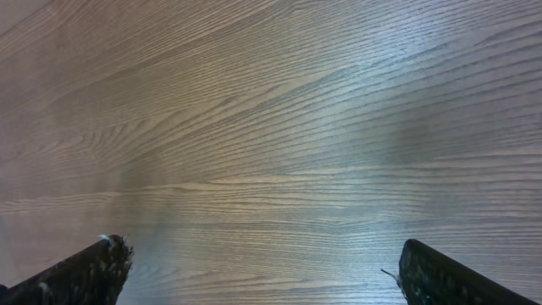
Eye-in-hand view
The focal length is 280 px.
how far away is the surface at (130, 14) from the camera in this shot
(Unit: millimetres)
443 millimetres
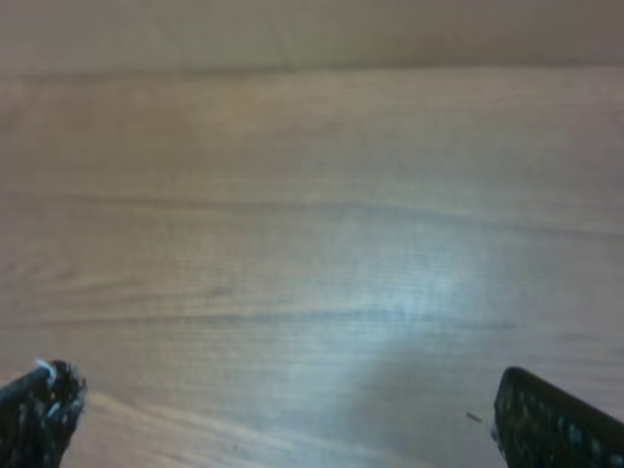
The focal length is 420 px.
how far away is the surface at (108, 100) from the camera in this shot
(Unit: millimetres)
513 millimetres
